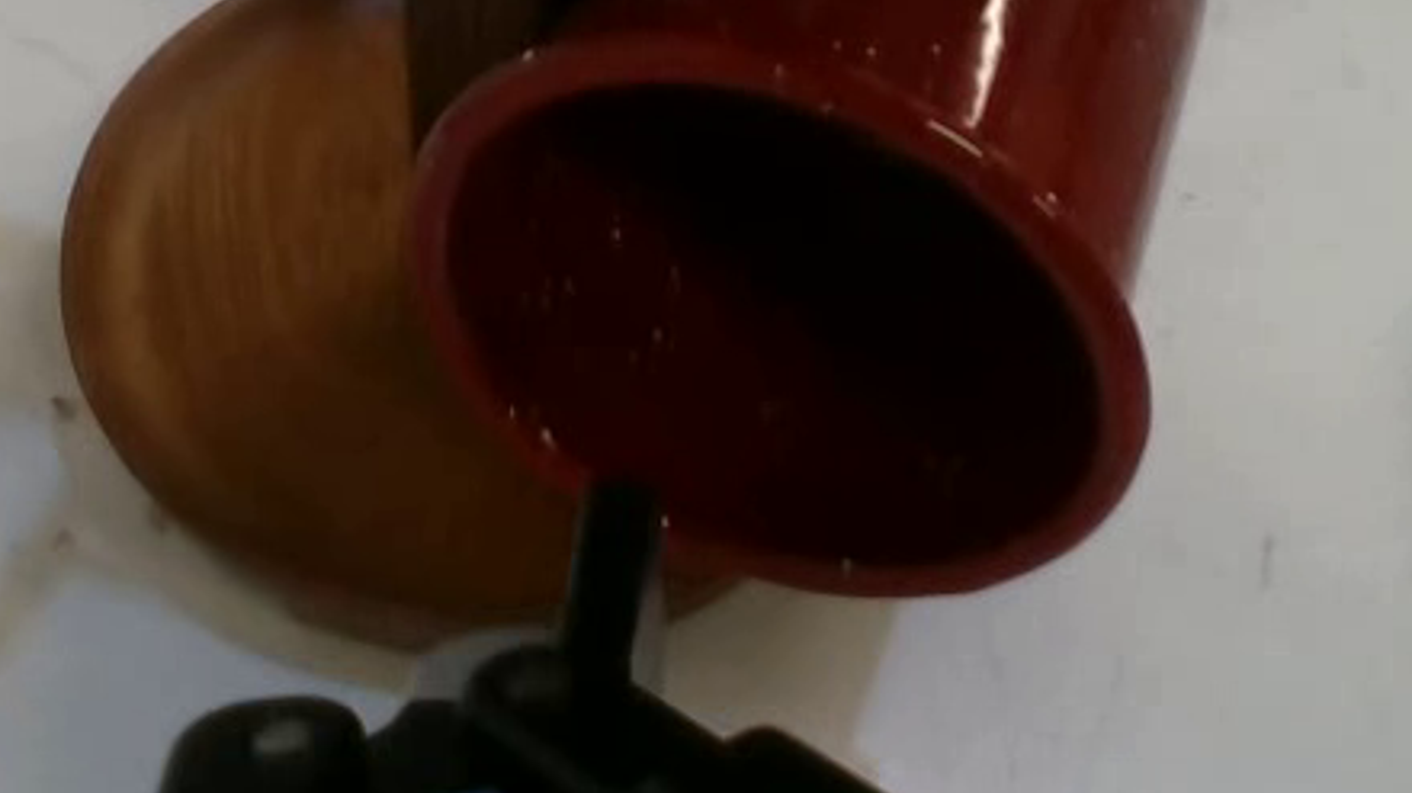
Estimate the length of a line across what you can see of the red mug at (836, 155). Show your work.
True size ≈ 7.8 cm
Opposite edges: (521, 58), (1137, 248)
Apparent size = √((1137 - 521)² + (248 - 58)²) = 645 px
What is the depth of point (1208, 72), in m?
0.40
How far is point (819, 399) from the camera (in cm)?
29.4
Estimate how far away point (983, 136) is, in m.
0.22
